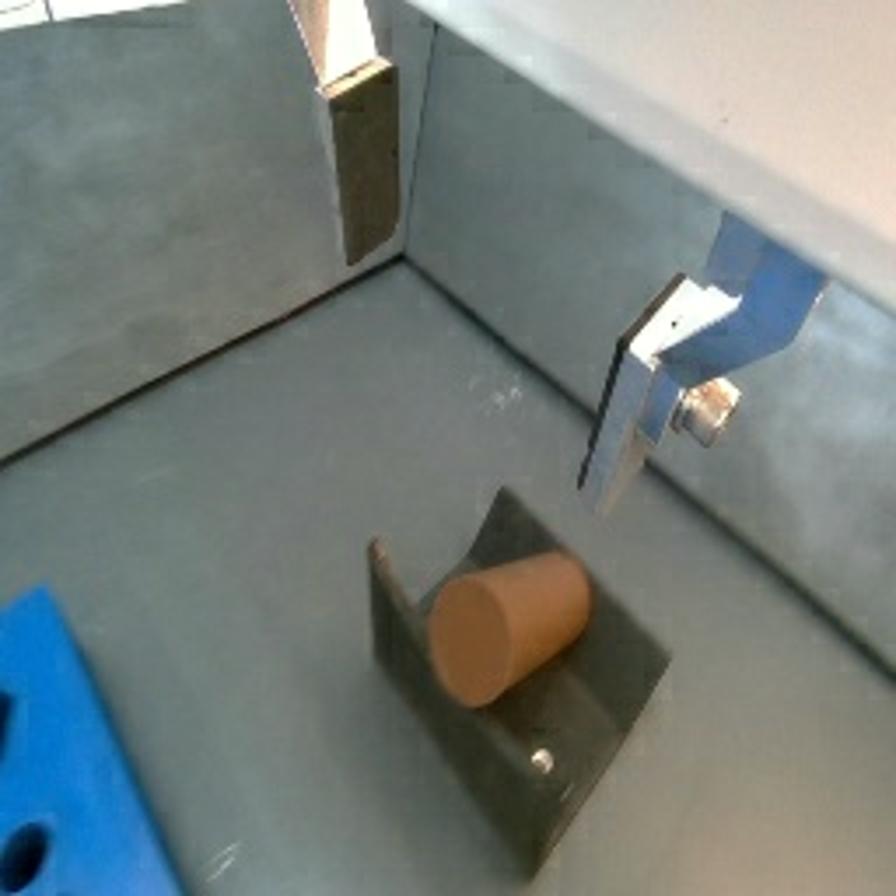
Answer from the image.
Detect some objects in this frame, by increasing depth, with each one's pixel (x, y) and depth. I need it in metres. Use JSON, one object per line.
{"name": "blue block with holes", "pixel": [75, 820], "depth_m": 0.211}
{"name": "brown cylinder", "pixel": [491, 628], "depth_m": 0.223}
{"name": "black curved holder", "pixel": [533, 757], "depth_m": 0.275}

